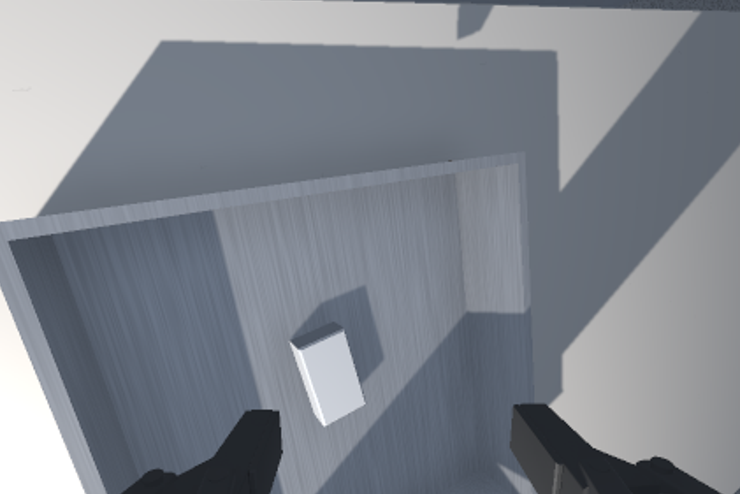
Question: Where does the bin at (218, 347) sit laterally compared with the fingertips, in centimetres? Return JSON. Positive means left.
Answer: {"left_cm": 10.3}

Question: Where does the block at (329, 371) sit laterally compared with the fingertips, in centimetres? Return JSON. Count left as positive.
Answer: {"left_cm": 3.3}

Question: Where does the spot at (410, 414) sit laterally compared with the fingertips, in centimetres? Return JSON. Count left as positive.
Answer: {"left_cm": -3.0}

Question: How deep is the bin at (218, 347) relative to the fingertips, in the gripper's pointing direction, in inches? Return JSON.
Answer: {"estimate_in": 4.7}

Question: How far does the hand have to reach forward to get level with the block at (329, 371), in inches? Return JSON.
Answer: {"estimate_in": 5.1}

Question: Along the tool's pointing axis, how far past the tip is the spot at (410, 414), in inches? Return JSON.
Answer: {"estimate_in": 7.2}

